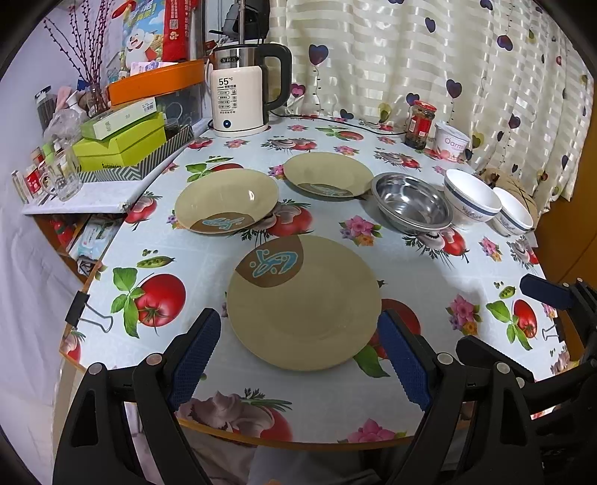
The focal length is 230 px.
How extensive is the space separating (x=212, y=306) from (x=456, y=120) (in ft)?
2.74

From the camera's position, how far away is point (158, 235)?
0.28 m

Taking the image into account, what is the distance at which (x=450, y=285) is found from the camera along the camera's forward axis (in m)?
0.24

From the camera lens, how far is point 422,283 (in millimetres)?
242

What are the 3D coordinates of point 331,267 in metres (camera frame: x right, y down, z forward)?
(0.037, 0.018, 0.246)

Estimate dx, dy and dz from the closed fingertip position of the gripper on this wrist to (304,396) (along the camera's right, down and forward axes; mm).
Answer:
(7, 87, 34)

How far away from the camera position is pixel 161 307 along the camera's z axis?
0.21 m

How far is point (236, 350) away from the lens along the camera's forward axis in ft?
0.62

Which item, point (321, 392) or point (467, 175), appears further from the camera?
point (467, 175)

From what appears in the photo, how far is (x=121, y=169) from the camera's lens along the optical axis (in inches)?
13.92

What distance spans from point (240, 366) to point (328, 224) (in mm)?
204

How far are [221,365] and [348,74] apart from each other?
699 mm

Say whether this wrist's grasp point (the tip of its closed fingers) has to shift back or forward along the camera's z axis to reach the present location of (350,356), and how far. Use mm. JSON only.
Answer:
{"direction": "forward", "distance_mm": 47}

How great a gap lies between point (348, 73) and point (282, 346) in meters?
0.66

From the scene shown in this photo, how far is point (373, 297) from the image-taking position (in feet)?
0.71

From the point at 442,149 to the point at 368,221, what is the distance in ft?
1.45

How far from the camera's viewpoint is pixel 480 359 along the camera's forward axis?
83mm

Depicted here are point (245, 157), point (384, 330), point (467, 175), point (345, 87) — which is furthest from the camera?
point (345, 87)

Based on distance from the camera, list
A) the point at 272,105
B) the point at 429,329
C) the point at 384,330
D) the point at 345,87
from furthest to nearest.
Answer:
the point at 345,87 → the point at 272,105 → the point at 429,329 → the point at 384,330

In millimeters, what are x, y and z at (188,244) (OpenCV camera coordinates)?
(-137, -8, 269)

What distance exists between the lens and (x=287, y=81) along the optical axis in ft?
1.40

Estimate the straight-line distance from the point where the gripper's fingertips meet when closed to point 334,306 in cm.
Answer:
9.6

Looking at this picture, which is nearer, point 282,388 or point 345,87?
point 282,388

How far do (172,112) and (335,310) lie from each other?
2.161ft

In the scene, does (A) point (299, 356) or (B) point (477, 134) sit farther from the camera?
(B) point (477, 134)

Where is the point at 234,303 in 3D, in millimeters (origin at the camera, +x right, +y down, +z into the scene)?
(-59, 50, 208)

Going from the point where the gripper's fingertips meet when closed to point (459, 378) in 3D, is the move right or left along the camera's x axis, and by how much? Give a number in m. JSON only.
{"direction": "right", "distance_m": 0.057}
